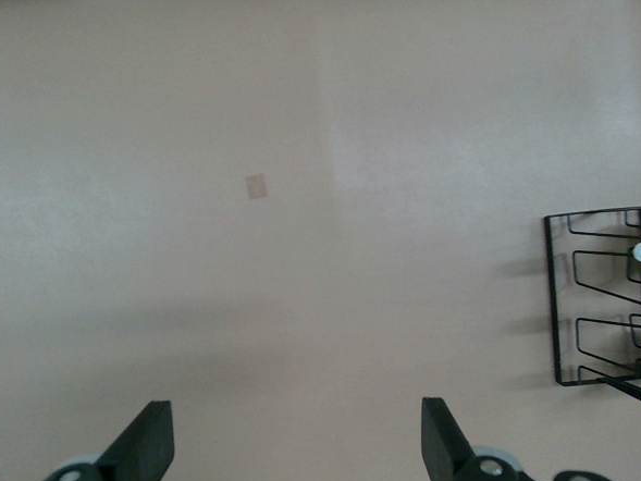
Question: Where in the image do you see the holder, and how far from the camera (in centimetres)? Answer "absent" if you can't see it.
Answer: (600, 298), 55.1 cm

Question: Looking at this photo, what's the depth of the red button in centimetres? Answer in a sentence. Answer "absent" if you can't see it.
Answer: absent

